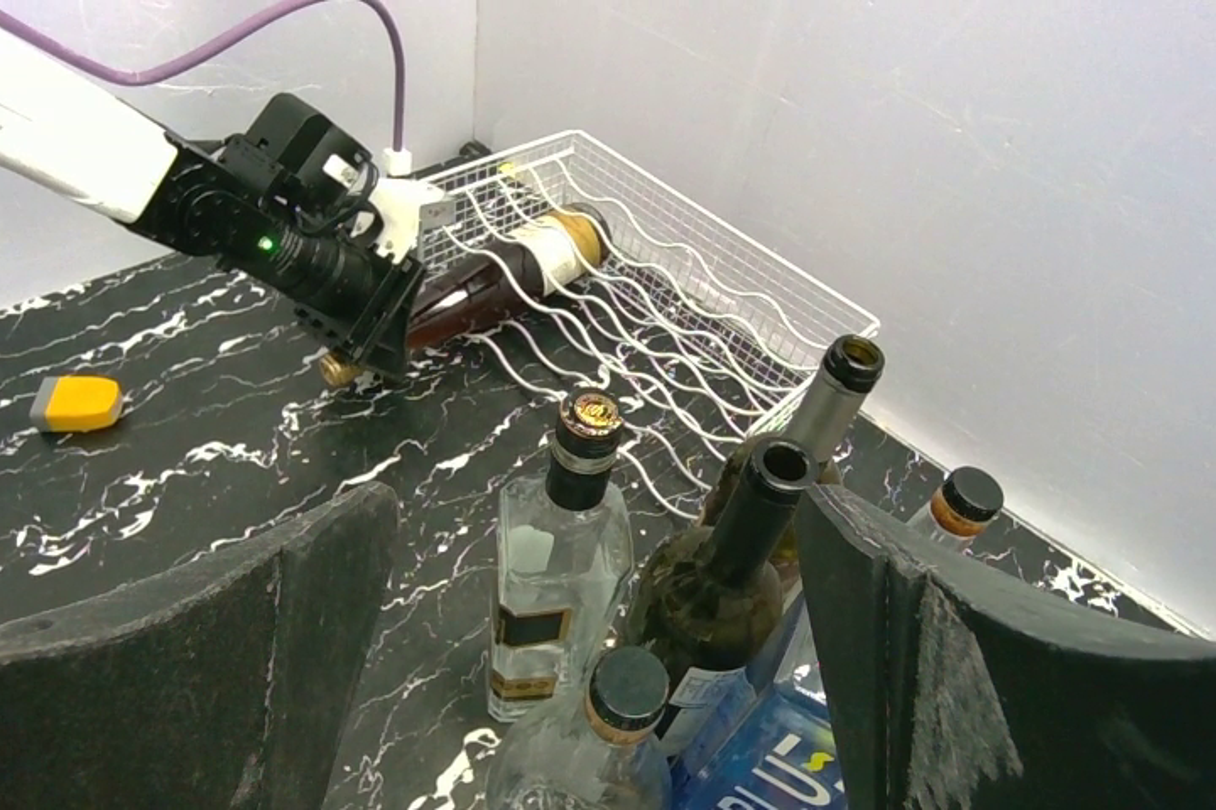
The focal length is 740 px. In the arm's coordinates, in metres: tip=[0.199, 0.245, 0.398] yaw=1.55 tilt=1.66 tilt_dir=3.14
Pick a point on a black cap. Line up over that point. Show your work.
Black cap: pixel (627, 679)
Where the gripper would land: below the picture
Error right in the picture ≈ 0.029 m
Error up in the picture ≈ 0.024 m
Picture right, in the arm's axes = (cos(yaw), sin(yaw)) = (cos(1.55), sin(1.55)) = (0.021, 1.000)
Picture up, in the arm's axes = (-sin(yaw), cos(yaw)) = (-1.000, 0.021)
Move = error right · picture right + error up · picture up = 0.029 · (0.021, 1.000) + 0.024 · (-1.000, 0.021) = (-0.023, 0.030) m
New position = tip + move = (0.199, 0.245) + (-0.023, 0.030) = (0.176, 0.275) m
Distance to move = √((-0.023)² + 0.030²) = 0.038 m
Lined up to begin with (within 0.02 m)? 0.038 ≥ 0.02, so no
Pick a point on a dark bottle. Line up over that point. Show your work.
Dark bottle: pixel (706, 606)
Where the gripper would land: below the picture
Error right in the picture ≈ 0.076 m
Error up in the picture ≈ 0.088 m
Picture right, in the arm's axes = (cos(yaw), sin(yaw)) = (cos(1.55), sin(1.55)) = (0.021, 1.000)
Picture up, in the arm's axes = (-sin(yaw), cos(yaw)) = (-1.000, 0.021)
Move = error right · picture right + error up · picture up = 0.076 · (0.021, 1.000) + 0.088 · (-1.000, 0.021) = (-0.086, 0.078) m
New position = tip + move = (0.199, 0.245) + (-0.086, 0.078) = (0.113, 0.323) m
Distance to move = √((-0.086)² + 0.078²) = 0.116 m
Lined up to begin with (within 0.02 m)? 0.116 ≥ 0.02, so no
